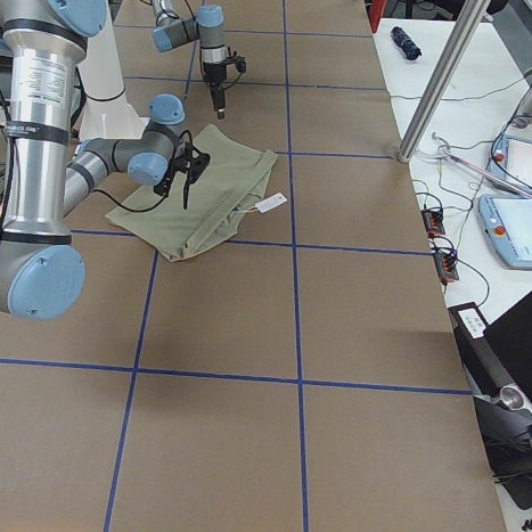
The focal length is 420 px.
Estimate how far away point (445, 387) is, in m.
0.99
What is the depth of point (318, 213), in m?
1.30
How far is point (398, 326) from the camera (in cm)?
108.8
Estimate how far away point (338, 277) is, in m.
1.18
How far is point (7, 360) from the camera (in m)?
1.03
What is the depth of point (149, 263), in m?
1.20
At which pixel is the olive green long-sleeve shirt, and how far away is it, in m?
(235, 181), 1.363 m
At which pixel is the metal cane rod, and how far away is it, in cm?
(502, 179), 148.2 cm
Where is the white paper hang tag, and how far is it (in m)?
(271, 202), 1.329 m
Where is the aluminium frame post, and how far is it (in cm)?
(479, 2), 101.2 cm
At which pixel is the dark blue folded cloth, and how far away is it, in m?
(401, 39), 2.027 m
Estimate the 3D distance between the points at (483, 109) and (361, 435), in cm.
153.8
